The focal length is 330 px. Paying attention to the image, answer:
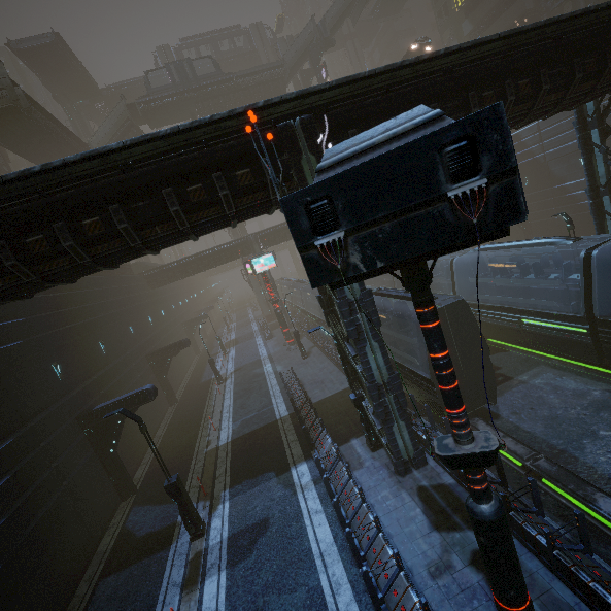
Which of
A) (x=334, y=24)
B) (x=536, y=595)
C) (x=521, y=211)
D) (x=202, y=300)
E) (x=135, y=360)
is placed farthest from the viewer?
(x=202, y=300)

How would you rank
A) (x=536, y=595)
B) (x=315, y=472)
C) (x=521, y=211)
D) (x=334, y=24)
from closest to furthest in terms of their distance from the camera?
(x=521, y=211) → (x=536, y=595) → (x=315, y=472) → (x=334, y=24)

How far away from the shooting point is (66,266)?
8856 mm

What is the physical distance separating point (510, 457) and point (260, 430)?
1220 cm

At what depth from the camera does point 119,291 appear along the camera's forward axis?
27740 millimetres

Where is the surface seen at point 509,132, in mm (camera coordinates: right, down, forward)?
(2090, -1766, 3377)

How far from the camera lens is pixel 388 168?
12.4ft

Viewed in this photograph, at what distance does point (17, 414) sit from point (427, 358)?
52.4 feet

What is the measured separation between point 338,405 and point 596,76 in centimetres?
1692

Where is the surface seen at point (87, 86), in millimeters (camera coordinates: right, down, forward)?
(-31768, -31916, 49658)

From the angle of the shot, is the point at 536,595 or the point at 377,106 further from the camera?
the point at 377,106

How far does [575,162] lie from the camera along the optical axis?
91.8 ft

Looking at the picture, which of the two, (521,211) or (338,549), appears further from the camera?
(338,549)

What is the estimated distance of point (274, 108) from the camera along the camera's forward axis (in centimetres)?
848

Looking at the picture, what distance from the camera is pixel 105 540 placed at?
46.0 feet

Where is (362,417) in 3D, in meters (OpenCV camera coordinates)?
(2.36, 4.66, 13.48)

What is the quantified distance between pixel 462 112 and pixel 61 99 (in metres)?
60.9

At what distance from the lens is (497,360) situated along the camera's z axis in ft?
61.1

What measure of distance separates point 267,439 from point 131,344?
1532cm

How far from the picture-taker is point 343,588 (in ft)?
27.7

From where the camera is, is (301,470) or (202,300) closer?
(301,470)

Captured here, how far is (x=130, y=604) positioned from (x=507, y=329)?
19.8 m

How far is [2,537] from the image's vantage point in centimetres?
1008
